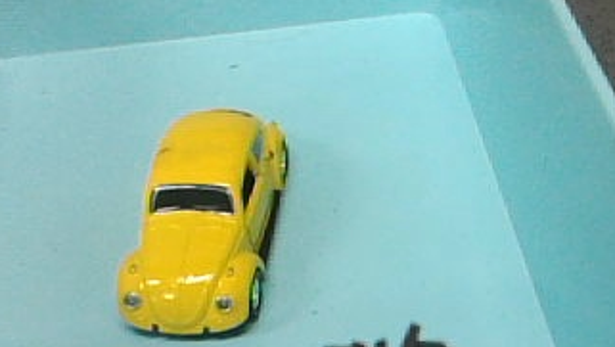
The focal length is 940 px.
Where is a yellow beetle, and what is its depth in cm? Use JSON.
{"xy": [194, 278], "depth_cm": 31.4}
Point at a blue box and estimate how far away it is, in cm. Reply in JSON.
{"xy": [20, 8], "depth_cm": 43.2}
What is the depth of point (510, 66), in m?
0.343
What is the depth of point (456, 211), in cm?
36.6
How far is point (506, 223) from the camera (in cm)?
36.1
